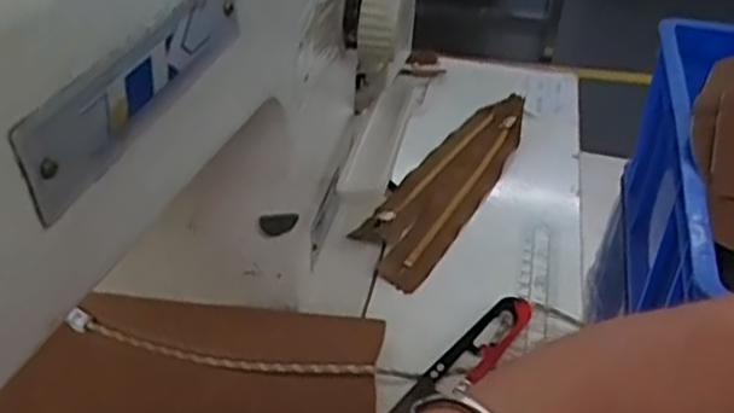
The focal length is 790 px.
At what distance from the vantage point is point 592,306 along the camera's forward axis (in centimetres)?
85.3

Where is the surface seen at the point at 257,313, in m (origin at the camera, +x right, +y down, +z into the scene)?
(-0.051, 0.050, 0.366)

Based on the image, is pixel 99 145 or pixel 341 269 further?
pixel 341 269

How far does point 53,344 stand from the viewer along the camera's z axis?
0.36 metres

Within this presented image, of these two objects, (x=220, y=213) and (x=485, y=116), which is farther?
(x=485, y=116)

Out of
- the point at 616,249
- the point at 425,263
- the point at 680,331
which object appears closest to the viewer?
the point at 680,331

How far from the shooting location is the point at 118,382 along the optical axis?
34.9 cm

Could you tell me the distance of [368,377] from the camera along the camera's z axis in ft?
1.13

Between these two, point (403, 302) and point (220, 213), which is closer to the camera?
point (220, 213)

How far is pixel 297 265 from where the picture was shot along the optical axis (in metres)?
0.38

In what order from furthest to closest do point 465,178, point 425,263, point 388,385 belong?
point 465,178
point 425,263
point 388,385

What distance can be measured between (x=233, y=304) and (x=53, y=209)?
0.21 meters

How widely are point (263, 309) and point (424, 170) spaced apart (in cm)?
17.6

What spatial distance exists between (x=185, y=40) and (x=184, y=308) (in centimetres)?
18.3

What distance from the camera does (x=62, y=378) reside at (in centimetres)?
34.6

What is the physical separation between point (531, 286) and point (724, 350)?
127mm

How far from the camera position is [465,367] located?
373 millimetres

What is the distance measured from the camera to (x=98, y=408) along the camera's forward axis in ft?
1.10

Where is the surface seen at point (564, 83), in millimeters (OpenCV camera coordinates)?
(155, -97, 619)

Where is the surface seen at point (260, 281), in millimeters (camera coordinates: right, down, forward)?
(-49, 35, 362)

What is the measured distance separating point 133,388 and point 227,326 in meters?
0.05

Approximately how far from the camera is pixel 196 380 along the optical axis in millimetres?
352

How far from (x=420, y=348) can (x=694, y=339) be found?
0.14 metres
